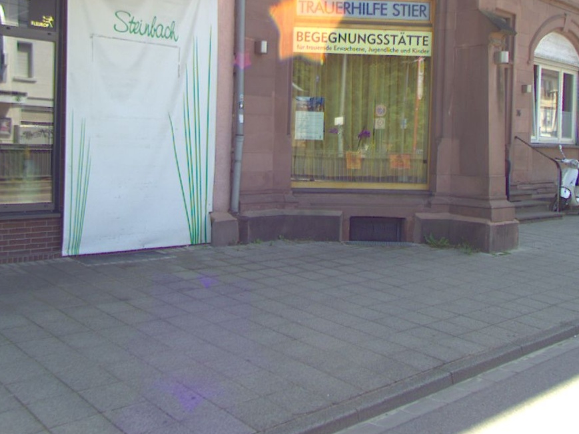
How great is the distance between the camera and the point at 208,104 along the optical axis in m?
8.27

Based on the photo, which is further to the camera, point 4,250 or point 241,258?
point 241,258

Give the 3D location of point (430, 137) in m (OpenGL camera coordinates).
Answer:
(2.04, 1.12, -9.82)

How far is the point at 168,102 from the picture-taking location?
7.84 m

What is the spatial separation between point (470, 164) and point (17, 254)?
6.14 metres

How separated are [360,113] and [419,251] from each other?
7.76 ft

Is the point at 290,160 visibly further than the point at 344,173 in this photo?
No

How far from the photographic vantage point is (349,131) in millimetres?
10115

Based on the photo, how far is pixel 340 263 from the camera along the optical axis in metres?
7.75

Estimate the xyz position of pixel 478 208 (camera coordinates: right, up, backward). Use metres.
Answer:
(2.56, 0.13, -9.38)

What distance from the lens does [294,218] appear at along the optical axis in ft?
30.1

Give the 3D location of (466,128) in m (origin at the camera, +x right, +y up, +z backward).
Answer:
(2.45, 1.20, -9.53)

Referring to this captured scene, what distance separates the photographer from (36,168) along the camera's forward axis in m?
6.90

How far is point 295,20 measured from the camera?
929 cm

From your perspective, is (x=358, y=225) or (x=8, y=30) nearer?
(x=8, y=30)

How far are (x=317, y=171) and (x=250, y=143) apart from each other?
1.61 meters

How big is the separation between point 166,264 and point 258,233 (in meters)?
2.07

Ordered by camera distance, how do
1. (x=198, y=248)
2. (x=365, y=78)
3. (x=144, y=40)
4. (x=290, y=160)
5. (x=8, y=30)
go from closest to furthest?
(x=8, y=30) → (x=144, y=40) → (x=198, y=248) → (x=290, y=160) → (x=365, y=78)

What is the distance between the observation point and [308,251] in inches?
328

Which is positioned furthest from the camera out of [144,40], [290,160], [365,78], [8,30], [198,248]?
[365,78]

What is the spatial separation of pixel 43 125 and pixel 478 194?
19.2 ft

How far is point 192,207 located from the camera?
27.1ft

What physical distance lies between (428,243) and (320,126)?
217cm
